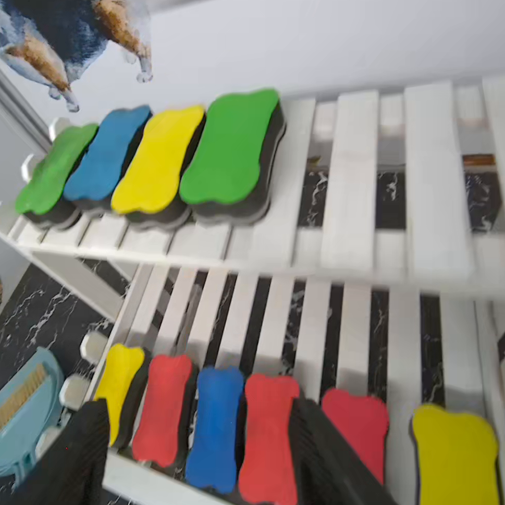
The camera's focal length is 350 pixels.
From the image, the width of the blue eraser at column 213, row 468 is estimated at 0.029m.
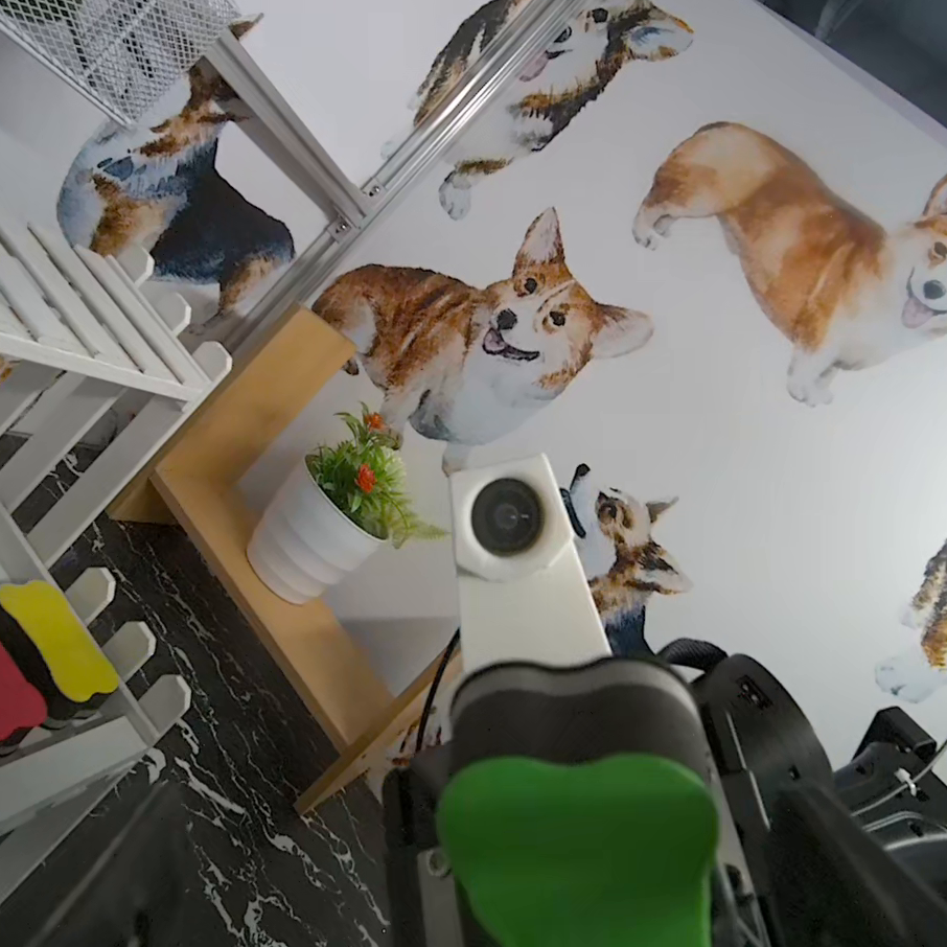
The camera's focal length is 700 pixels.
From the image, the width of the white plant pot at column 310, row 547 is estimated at 0.105m.
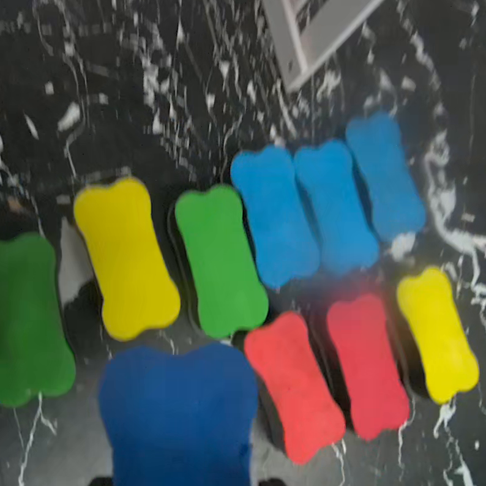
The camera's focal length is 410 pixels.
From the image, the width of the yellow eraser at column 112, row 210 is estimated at 0.033m.
